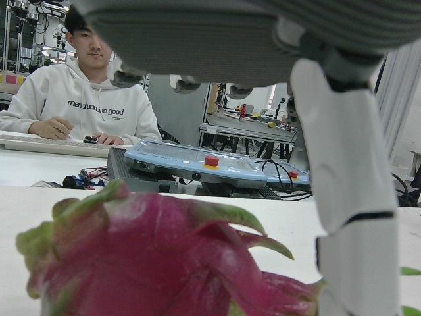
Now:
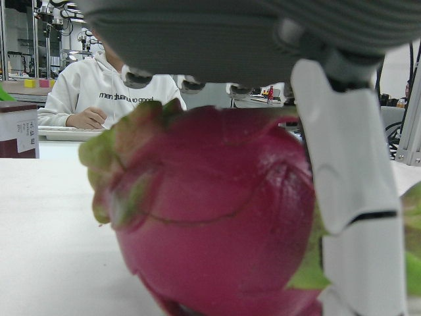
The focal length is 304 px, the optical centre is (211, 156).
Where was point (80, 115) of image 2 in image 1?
[45, 123]
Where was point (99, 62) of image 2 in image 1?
[71, 69]
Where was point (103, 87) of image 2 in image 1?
[72, 95]
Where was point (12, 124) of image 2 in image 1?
out of view
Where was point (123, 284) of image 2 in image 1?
out of view
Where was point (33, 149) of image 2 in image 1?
out of view
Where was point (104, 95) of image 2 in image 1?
[73, 103]
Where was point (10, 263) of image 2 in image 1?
out of view
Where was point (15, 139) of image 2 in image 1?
out of view
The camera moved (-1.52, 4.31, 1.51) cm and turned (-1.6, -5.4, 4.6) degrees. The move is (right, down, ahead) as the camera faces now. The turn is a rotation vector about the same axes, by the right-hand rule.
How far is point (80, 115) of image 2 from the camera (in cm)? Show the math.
Same point in image 1: (45, 123)
Lens distortion: small
With the camera's turn undone = (45, 123) rotated by (1.6, 5.4, -4.6) degrees = (78, 128)
Disparity in y = 128 - 115 = 13 px
Pixels from centre = 128 - 156 = -28 px
Depth = (focal length · move down - pixels from centre · move ahead) / disparity = (304 · 4.31 - (-28) · 1.51) / 13 = (1310.24 - (-42.28)) / 13 = 1352.52 / 13 = 104.0 cm
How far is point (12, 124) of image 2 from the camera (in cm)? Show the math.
Same point in image 1: out of view, so can't triangulate
Estimated depth ≈ 48.3 cm
